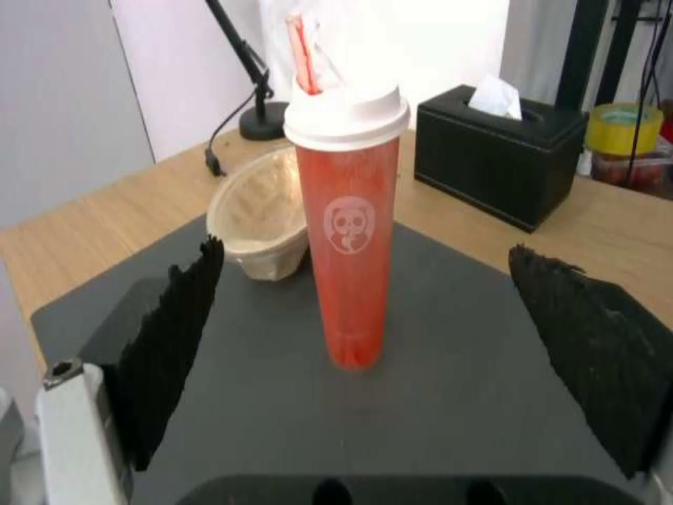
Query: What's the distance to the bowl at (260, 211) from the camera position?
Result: 0.451 m
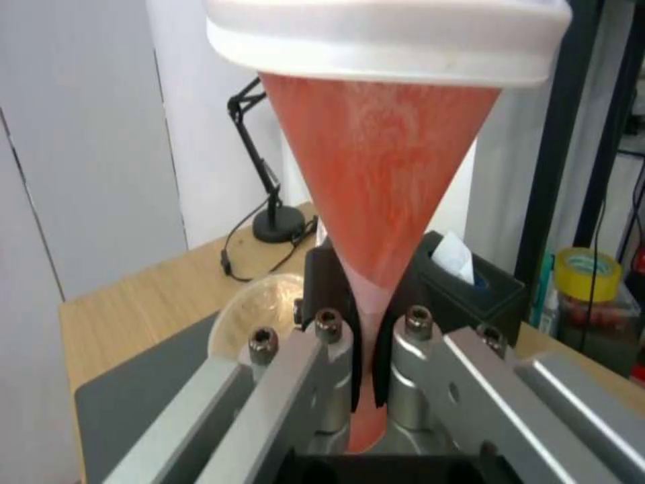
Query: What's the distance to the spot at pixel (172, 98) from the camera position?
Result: 1.071 m
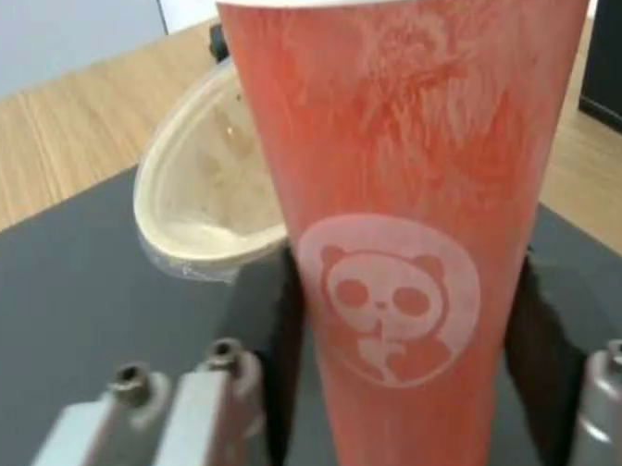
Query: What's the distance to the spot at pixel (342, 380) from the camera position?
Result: 0.105 m
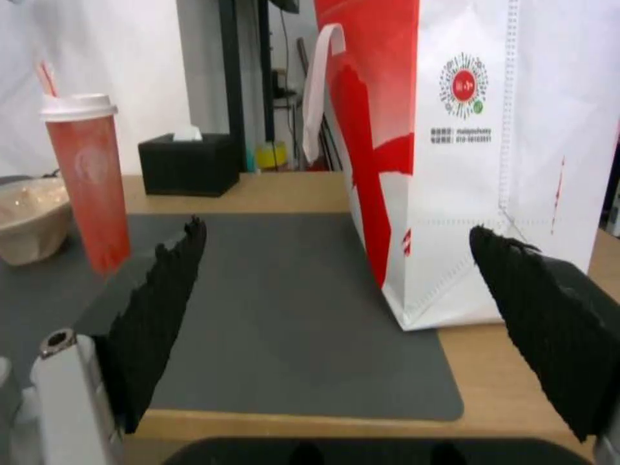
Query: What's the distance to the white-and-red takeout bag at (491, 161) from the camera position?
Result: 0.306 m
